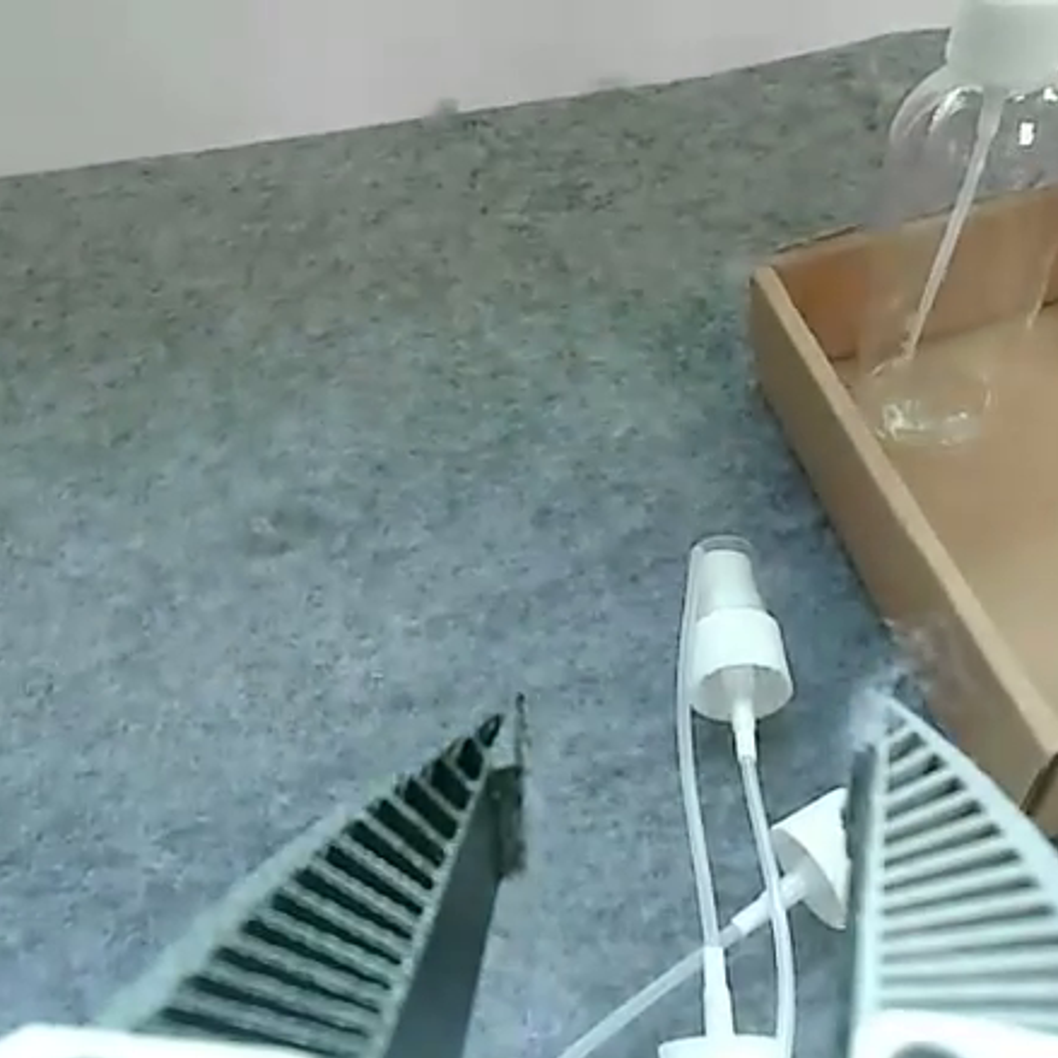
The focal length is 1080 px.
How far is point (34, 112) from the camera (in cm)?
41.2
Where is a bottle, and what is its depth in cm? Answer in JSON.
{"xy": [994, 126], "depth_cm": 22.2}
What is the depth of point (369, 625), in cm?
28.0
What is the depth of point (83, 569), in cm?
30.4
